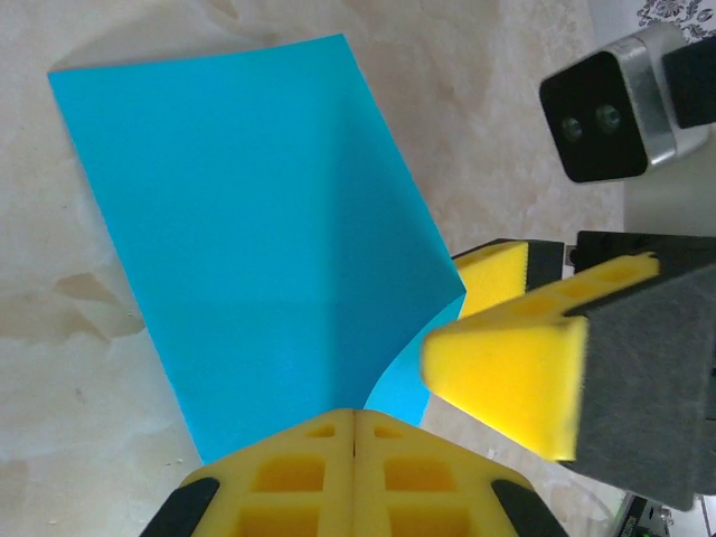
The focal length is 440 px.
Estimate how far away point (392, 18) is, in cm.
24.0
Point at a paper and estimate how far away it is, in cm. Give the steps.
Location: (286, 262)
Edges: (132, 287), (410, 176)
Apparent size = sqrt((410 - 132)^2 + (287 - 176)^2) = 299 px
Physical size ≈ 9.5 cm
Depth = focal length * physical size / apparent size = 440 * 9.5 / 299 = 14.0 cm
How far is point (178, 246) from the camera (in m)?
0.130
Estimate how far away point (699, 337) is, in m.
0.097
